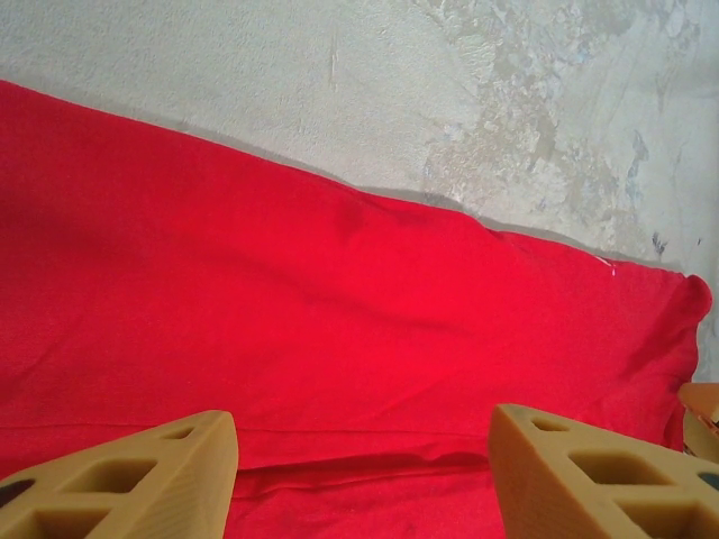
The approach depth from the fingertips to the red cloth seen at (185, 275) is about 7.0 cm.
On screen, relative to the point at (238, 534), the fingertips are higher.
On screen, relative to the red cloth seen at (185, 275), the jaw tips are lower.
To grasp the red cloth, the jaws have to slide left.
